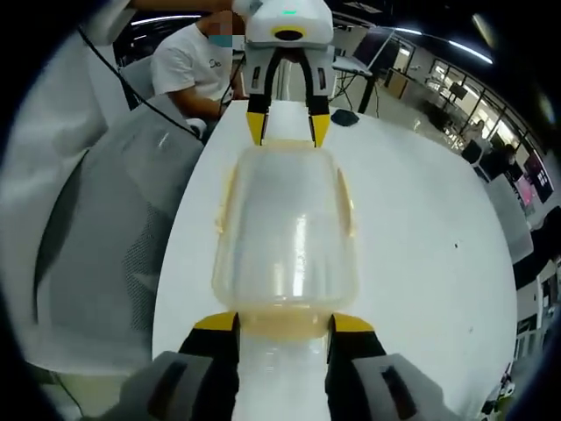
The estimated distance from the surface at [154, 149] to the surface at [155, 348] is 13.0 inches.
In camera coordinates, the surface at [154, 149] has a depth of 10.3 inches.
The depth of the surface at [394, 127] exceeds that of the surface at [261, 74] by 14.5 inches.
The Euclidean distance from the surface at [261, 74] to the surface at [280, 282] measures 8.6 inches.
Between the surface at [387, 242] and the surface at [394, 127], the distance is 20.3 inches.
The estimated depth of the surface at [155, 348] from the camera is 6.6 inches.
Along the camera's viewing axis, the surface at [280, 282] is 6.6 inches out.
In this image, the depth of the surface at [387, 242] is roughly 11.1 inches.
